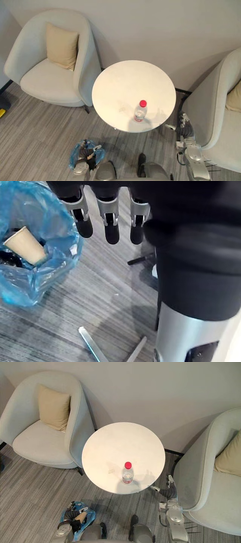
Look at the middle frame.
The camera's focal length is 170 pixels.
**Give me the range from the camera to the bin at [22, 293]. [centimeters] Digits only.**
48.0

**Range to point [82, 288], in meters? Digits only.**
0.774

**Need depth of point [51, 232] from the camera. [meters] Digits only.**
0.523

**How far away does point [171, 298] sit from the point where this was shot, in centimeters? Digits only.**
6.6

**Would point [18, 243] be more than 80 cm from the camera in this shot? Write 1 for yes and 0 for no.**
0

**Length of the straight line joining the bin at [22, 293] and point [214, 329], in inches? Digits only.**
19.9

